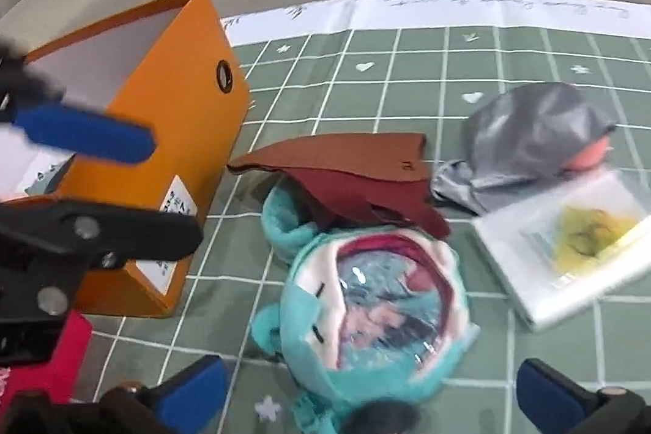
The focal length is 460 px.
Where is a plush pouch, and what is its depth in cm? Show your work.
Position in the image: (368, 325)
Opposite edges: (288, 365), (462, 288)
Size in pixels = sqrt((462 - 288)**2 + (365 - 288)**2) = 190 px
Physical size ~ 8.5 cm
Distance from the camera = focal length * physical size / size in pixels = 460 * 8.5 / 190 = 20.6 cm
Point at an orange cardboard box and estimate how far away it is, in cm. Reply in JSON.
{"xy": [158, 65], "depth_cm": 22.8}
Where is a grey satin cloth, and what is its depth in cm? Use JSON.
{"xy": [521, 139], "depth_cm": 24.3}
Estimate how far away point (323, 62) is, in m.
0.384
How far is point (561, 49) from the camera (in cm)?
34.6
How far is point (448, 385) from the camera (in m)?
0.204
